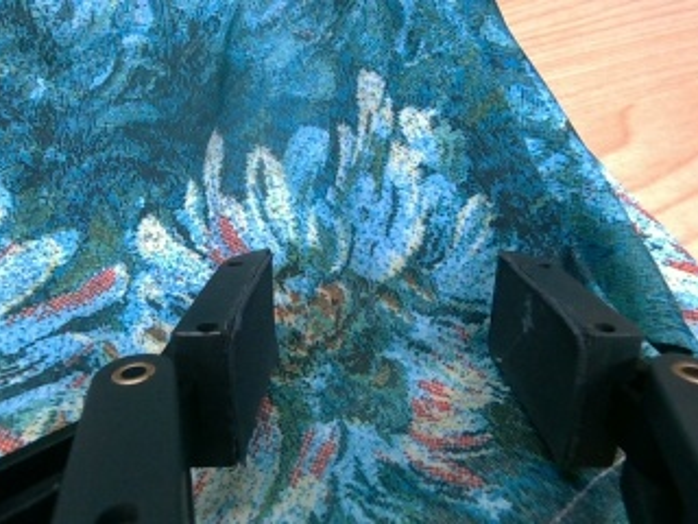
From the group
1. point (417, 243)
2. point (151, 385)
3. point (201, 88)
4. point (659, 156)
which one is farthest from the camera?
point (659, 156)

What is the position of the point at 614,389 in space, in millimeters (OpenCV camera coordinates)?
(37, 18, 67)

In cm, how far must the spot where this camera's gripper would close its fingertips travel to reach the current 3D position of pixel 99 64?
9.2

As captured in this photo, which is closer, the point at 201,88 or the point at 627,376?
the point at 627,376

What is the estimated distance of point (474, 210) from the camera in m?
0.090

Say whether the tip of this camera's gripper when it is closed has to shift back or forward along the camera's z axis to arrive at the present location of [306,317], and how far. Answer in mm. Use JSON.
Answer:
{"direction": "back", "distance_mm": 22}

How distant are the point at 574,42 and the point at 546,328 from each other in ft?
0.464

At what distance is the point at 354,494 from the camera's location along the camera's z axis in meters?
0.079

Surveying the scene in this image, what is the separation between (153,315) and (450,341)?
5.7cm

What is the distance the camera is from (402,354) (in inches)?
3.47

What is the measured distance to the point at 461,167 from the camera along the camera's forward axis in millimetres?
93

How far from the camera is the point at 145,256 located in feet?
0.316

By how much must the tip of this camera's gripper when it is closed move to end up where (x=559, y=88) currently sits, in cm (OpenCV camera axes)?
(6.2, -6.5, 4.4)

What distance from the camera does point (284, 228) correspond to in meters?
0.096

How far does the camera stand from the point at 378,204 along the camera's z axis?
0.093 metres

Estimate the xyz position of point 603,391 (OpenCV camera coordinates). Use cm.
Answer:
(3.6, 1.8, 6.7)

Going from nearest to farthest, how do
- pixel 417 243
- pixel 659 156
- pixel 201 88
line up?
1. pixel 417 243
2. pixel 201 88
3. pixel 659 156

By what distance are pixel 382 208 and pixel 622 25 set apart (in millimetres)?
149

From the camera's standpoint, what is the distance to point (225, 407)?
7.0 centimetres

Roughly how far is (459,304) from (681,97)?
0.129m

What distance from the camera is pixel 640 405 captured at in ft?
0.210

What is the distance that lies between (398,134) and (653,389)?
63 mm

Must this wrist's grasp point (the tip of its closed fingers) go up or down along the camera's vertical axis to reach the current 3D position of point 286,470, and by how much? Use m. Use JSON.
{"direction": "down", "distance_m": 0.028}

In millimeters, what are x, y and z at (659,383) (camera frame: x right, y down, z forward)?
(40, 15, 61)

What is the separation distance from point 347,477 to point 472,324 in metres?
0.035

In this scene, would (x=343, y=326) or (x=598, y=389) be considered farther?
(x=343, y=326)
